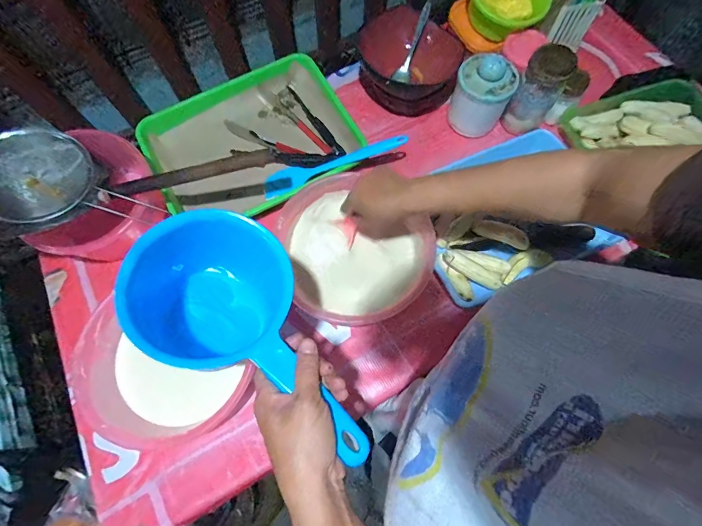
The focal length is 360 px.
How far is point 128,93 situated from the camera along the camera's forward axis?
1062 mm

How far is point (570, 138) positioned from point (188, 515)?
2.793 feet

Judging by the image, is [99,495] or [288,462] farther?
[99,495]

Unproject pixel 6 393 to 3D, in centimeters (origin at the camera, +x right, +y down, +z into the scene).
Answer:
(-54.3, 20.6, 56.3)

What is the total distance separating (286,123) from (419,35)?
0.955ft

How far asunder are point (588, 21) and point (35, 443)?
3.919ft

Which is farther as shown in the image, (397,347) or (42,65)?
(42,65)

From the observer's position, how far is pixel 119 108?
1066 mm

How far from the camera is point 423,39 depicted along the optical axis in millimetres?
650

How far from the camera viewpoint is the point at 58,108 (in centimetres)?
98.6

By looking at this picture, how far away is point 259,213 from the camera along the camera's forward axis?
2.082 ft

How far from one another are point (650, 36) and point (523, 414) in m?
0.932

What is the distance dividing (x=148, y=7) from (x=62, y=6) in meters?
0.196

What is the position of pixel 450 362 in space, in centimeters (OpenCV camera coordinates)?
(7.8, 7.8, 28.1)

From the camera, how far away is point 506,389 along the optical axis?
0.217 metres

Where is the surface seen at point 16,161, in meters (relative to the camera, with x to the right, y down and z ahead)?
(-0.502, -0.152, 0.535)

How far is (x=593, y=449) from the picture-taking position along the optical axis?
0.525 ft

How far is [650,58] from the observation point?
0.705m

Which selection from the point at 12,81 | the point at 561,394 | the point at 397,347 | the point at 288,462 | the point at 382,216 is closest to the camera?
the point at 561,394

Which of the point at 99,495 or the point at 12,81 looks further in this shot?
the point at 12,81

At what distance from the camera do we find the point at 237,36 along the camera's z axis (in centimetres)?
110.2

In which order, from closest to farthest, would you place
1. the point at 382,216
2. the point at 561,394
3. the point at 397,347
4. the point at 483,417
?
the point at 561,394, the point at 483,417, the point at 382,216, the point at 397,347

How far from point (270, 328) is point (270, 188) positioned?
1.300ft
